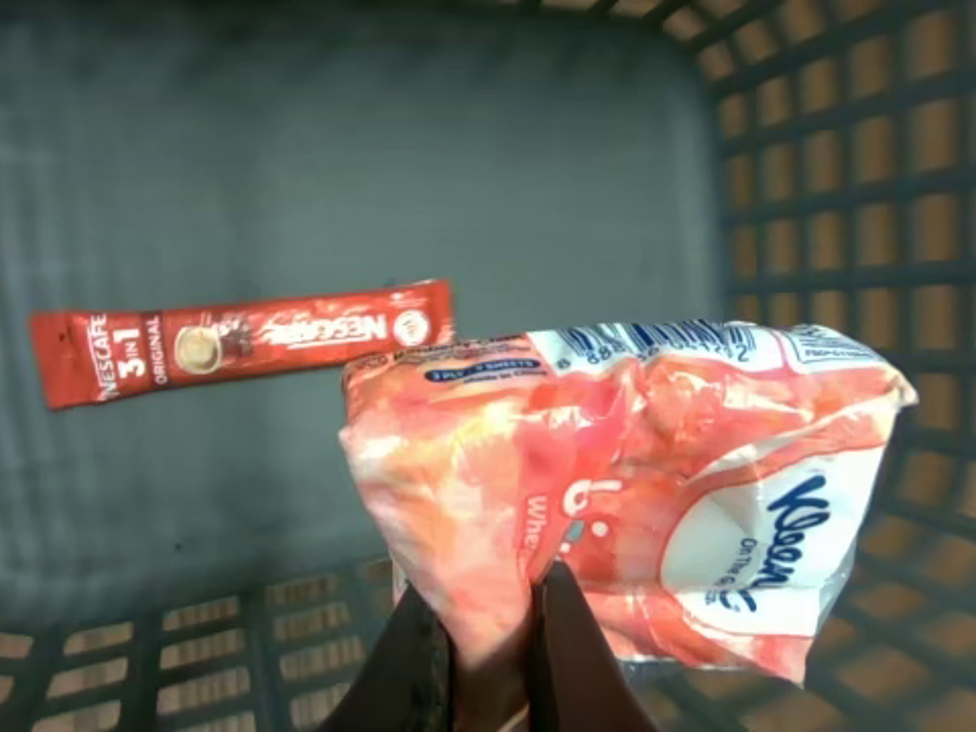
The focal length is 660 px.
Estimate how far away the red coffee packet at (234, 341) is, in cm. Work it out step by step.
Physical size ~ 15.7 cm
Edge pixels: (40, 361), (452, 320)
Apparent size = sqrt((452 - 40)**2 + (361 - 320)**2) = 414 px
Distance = focal length * physical size / apparent size = 660 * 15.7 / 414 = 25.0 cm
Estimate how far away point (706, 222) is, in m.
0.349
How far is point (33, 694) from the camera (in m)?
0.199
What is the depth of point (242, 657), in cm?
21.5
